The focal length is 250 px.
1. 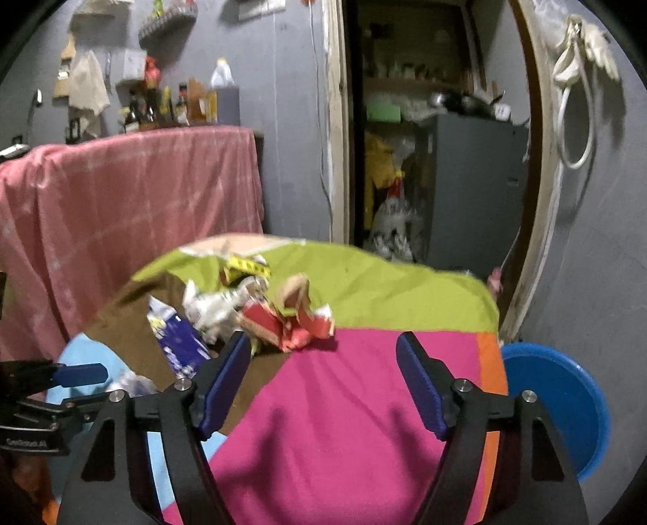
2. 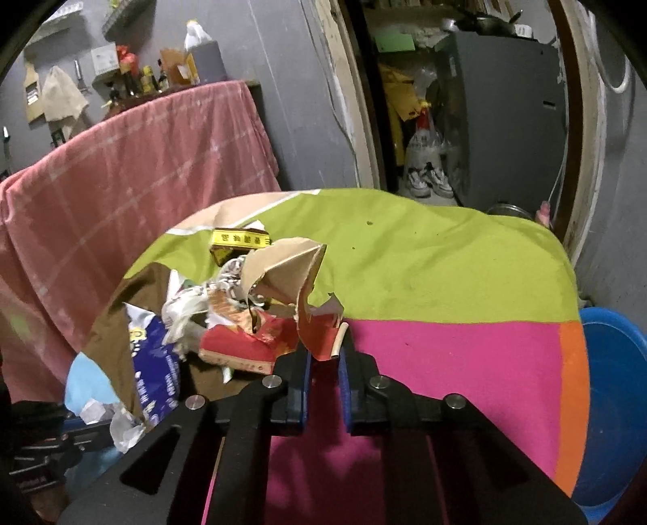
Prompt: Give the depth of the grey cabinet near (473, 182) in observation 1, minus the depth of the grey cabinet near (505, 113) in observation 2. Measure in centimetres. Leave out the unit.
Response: 29.4

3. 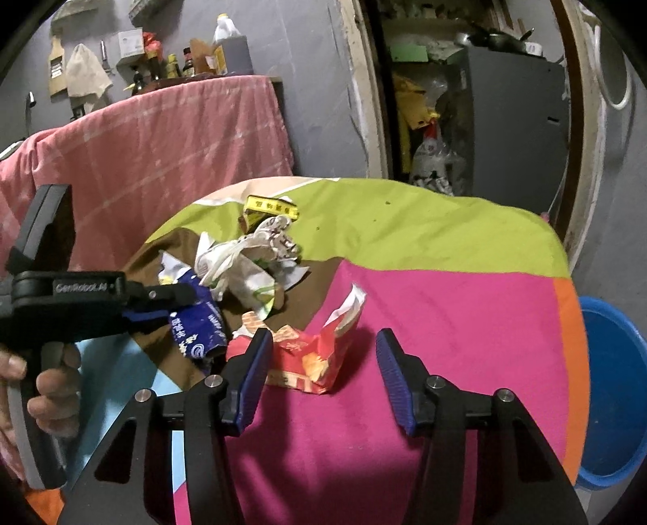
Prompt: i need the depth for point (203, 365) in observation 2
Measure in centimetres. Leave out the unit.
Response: 15.7

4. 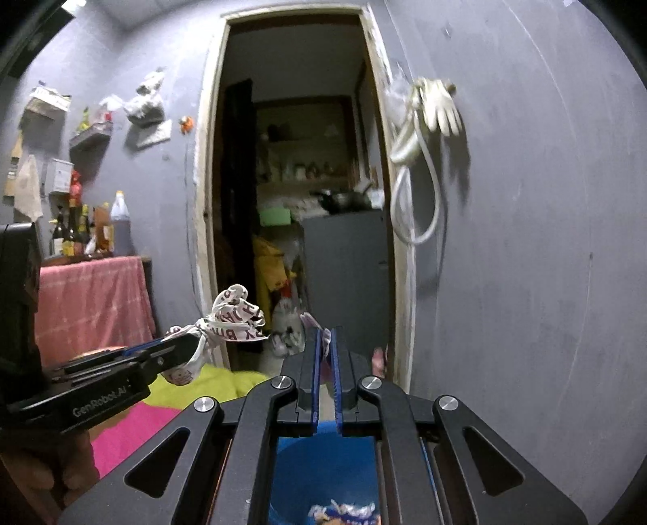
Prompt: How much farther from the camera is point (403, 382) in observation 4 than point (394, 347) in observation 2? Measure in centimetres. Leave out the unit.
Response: 75.6

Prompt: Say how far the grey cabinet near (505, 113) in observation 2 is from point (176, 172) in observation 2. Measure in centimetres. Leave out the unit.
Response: 105.1

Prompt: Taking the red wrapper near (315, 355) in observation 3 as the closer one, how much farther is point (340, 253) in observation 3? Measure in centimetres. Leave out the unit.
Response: 8.7

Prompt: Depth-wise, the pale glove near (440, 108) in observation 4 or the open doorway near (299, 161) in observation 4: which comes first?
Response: pale glove

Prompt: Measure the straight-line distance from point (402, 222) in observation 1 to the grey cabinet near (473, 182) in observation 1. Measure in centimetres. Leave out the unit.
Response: 69.0

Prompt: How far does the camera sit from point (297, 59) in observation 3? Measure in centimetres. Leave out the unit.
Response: 50.3

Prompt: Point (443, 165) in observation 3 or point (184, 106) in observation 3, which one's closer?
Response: point (184, 106) in observation 3

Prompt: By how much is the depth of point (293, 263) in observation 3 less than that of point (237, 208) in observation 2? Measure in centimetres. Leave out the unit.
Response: 10.9

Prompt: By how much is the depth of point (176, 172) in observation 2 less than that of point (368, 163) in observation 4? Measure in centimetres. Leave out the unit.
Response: 142.7

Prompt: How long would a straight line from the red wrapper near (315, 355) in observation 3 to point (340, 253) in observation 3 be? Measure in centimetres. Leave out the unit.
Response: 10.5

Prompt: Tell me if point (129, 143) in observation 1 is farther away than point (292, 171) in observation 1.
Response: nope

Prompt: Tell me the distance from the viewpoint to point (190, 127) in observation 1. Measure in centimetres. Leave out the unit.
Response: 40.9

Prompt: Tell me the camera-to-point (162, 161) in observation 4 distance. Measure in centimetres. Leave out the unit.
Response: 75.2

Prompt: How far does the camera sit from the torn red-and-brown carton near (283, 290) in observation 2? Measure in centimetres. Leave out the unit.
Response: 9.9

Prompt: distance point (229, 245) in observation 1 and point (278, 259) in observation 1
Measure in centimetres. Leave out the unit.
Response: 8.7

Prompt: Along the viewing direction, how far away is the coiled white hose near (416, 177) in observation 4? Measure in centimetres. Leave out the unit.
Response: 77.2

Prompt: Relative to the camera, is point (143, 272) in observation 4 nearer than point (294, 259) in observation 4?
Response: yep

